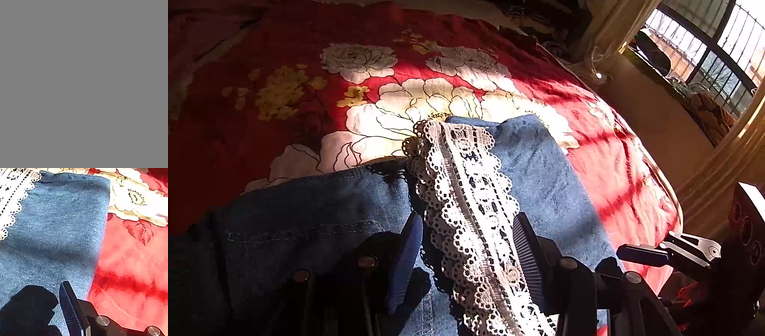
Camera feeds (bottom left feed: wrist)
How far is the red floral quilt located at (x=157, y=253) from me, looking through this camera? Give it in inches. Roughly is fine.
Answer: 8 inches
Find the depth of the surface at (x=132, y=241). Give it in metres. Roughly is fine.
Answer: 0.20 metres
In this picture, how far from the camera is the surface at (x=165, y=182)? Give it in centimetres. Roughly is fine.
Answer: 33 centimetres
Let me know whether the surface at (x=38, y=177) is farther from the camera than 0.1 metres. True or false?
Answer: true
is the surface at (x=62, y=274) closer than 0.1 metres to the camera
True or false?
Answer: false
